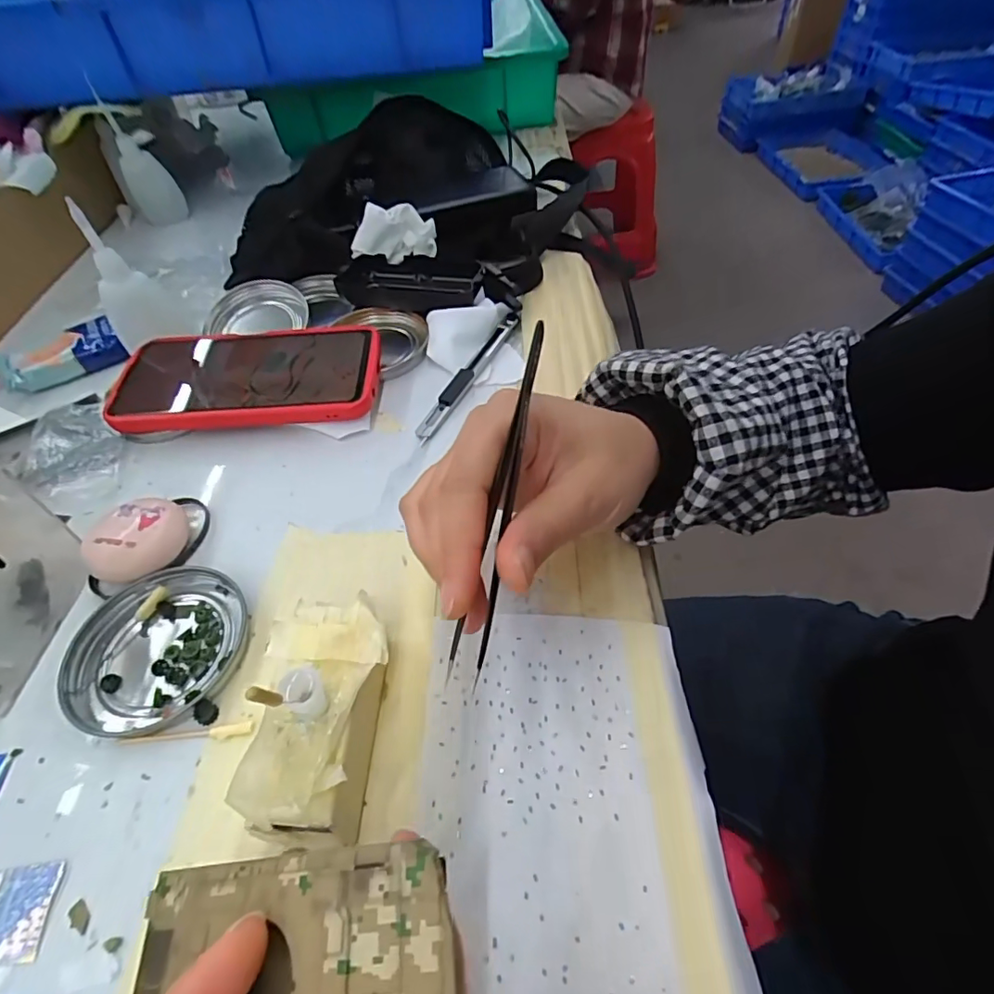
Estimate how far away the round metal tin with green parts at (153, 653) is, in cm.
24.5
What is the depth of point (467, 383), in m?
0.356
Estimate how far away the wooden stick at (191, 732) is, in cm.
22.1
